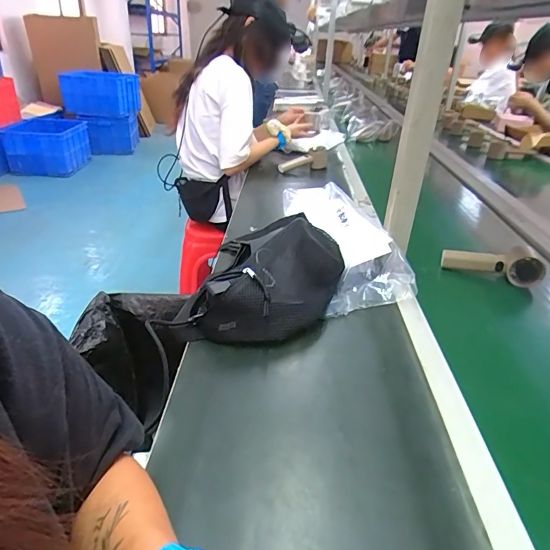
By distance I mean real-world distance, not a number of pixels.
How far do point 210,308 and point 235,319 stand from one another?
3.9 cm

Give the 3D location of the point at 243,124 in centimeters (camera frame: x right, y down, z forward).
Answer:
(-9.4, -45.5, 124.4)

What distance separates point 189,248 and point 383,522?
1.28 meters

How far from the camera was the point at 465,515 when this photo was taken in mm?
357

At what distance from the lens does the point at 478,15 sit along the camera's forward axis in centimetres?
214.9

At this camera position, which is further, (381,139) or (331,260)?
(381,139)

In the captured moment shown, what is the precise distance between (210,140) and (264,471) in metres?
1.11

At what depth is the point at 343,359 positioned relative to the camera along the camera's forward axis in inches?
21.07

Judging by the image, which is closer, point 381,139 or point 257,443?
point 257,443

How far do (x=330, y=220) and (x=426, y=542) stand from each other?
54.4 centimetres

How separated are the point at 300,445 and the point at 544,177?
154.0 cm

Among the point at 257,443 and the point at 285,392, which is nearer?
the point at 257,443

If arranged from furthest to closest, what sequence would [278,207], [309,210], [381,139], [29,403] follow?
1. [381,139]
2. [278,207]
3. [309,210]
4. [29,403]

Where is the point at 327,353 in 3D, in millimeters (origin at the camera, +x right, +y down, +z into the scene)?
(70, 105, 548)

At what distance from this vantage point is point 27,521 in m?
0.20

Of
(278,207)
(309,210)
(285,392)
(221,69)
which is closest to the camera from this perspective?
(285,392)

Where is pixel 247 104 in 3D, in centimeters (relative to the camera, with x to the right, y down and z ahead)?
(-8.1, -51.4, 123.8)

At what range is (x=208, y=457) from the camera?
416mm

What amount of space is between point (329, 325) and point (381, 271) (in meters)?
0.15

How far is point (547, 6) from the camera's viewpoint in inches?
55.96

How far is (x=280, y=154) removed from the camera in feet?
4.68

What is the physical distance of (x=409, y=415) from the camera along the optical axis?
452 mm

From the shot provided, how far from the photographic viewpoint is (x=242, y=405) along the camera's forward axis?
0.48 metres
